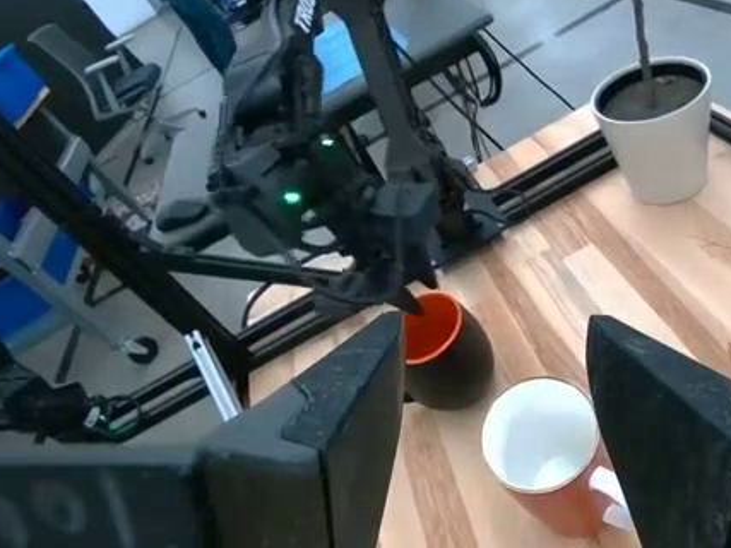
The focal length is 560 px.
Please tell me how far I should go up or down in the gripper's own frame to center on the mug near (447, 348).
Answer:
8.9 in down
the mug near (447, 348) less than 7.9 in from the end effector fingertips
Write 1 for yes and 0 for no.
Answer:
0
